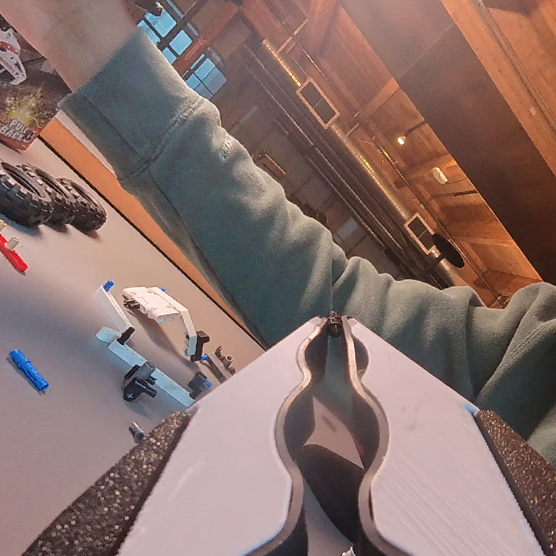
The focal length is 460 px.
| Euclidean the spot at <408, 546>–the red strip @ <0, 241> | 355 millimeters. |
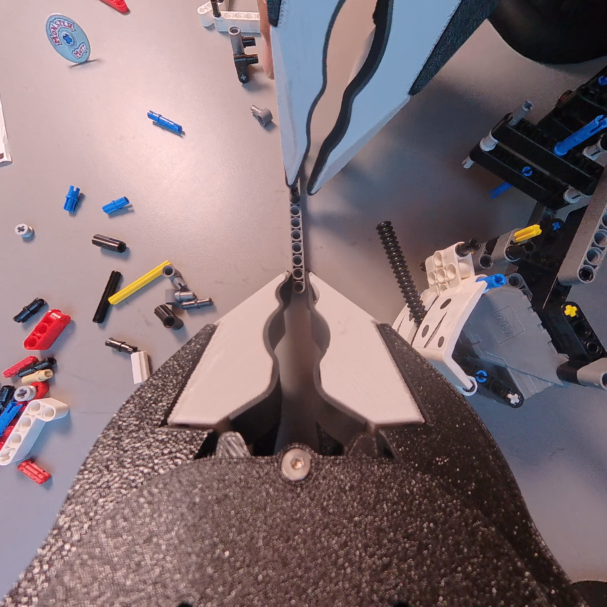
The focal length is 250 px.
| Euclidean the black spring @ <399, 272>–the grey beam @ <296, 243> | 63 millimeters. |
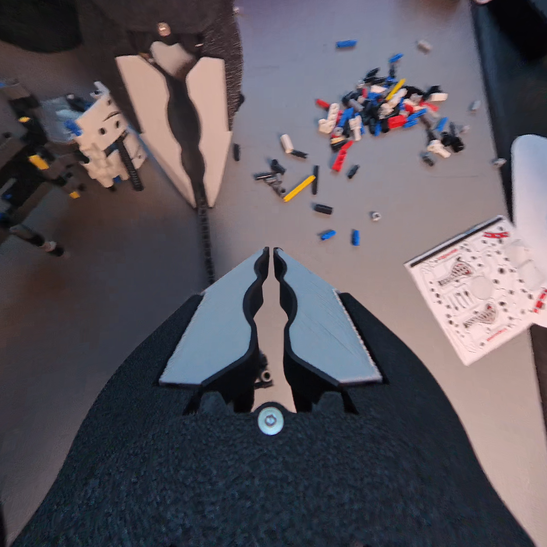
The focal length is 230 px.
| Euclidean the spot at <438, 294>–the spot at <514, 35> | 389 millimeters. |
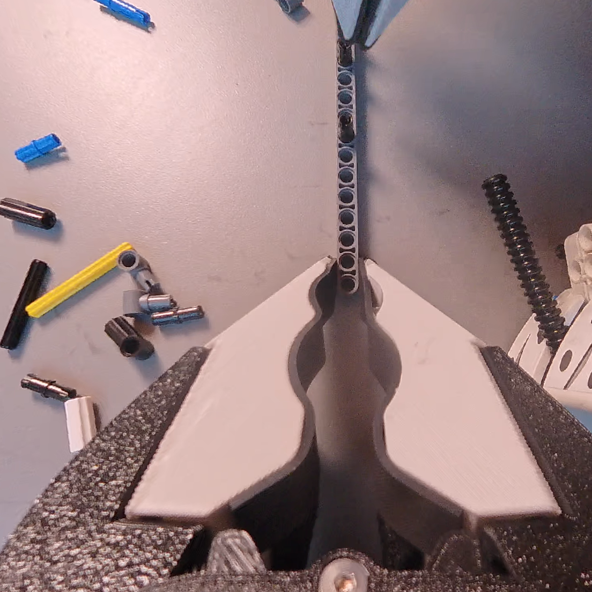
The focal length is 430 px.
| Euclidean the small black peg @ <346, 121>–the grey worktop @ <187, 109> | 63 millimeters. |
